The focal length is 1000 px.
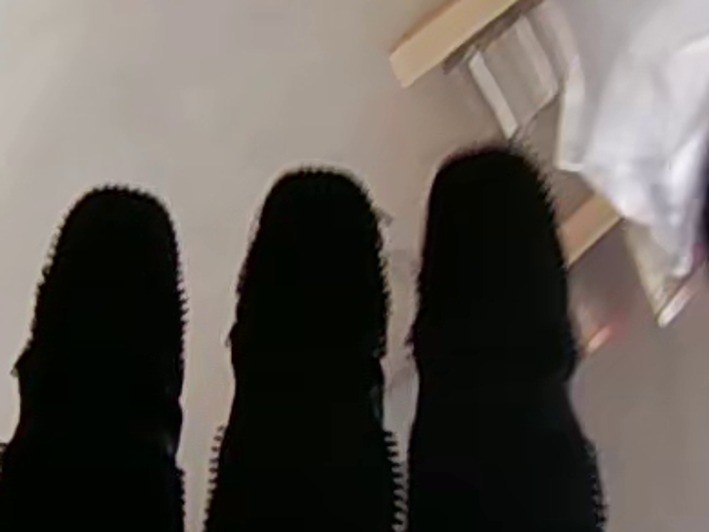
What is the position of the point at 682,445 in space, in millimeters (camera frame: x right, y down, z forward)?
(298, 165, 936)

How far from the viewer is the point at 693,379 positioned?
93.3 centimetres

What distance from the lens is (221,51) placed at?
665 millimetres

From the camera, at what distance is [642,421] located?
2.959 feet

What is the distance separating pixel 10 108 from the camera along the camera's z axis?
60.6 cm

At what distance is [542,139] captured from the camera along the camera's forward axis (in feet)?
2.584

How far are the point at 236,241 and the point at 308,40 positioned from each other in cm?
14.7

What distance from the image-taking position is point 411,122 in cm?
73.2

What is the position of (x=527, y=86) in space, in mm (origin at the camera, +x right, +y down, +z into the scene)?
(129, -135, 773)

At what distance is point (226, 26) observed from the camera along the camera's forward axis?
2.182 ft

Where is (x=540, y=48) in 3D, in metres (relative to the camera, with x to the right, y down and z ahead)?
(0.138, -0.164, 0.773)

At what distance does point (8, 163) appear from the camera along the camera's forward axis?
2.001ft

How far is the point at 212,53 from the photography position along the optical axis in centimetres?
66.3

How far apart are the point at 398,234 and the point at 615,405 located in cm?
28.0
